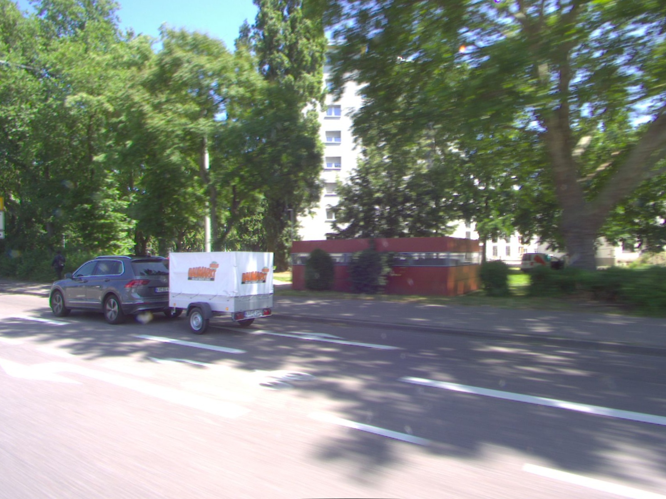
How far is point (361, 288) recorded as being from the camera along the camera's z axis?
16.0 m

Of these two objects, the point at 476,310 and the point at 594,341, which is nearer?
the point at 594,341

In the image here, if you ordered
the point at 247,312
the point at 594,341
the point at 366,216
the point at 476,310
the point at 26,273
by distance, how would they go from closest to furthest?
the point at 594,341
the point at 247,312
the point at 476,310
the point at 366,216
the point at 26,273

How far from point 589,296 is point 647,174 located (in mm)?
5086

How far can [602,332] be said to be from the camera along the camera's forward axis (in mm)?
7680

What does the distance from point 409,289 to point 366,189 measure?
12724mm

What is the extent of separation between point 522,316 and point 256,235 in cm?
6642

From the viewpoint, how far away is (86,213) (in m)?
24.5

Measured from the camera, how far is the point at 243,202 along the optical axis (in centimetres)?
2301

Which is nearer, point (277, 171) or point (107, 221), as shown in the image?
point (277, 171)

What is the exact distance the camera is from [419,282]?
16139 mm

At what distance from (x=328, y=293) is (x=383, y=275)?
2.47 meters

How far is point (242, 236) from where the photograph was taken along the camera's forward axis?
7457 cm

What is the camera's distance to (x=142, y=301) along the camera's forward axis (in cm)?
964

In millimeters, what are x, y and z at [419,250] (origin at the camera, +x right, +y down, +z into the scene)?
(3455, 49, 16136)

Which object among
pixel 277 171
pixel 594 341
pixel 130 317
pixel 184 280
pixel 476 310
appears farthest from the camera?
pixel 277 171

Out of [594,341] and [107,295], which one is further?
[107,295]

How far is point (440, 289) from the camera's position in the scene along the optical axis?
1565 cm

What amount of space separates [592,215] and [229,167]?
49.1 ft

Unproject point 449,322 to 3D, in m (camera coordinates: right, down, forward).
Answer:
(2.59, 1.57, 8.97)

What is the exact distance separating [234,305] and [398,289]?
964 centimetres

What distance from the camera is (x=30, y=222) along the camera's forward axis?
31297mm

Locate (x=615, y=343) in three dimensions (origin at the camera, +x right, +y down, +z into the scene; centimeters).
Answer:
(486, 155, 679)
